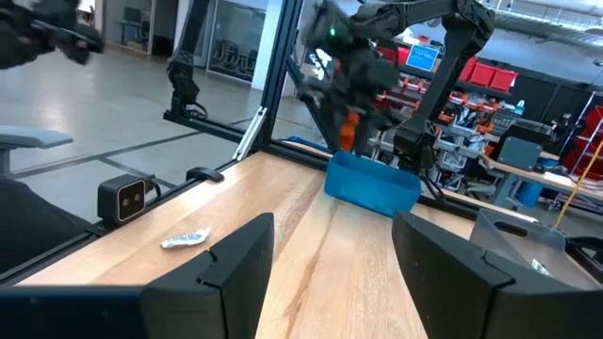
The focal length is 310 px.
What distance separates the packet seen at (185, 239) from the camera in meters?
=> About 0.36 metres.
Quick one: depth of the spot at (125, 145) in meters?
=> About 2.55 metres.
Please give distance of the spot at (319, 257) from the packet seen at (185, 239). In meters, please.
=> About 0.17 metres.
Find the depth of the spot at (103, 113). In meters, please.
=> About 3.13 metres.
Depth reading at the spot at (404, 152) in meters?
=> About 0.69 metres.
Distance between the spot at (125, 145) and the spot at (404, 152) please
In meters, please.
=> About 2.55 metres.
